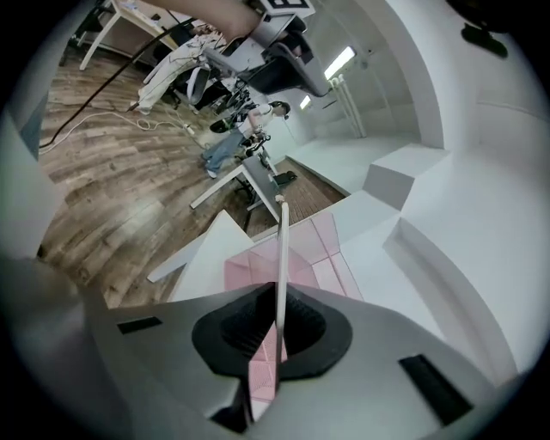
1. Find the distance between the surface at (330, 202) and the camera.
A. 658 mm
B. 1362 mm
B. 1362 mm
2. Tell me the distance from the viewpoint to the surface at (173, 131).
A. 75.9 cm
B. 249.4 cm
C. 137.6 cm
C. 137.6 cm
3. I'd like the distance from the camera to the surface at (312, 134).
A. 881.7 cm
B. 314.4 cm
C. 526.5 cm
C. 526.5 cm
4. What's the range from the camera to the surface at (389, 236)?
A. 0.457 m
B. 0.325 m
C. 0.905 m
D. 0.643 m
D. 0.643 m
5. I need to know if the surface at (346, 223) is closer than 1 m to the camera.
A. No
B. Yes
B. Yes
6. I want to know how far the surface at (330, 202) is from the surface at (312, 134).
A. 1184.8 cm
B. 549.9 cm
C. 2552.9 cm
B. 549.9 cm
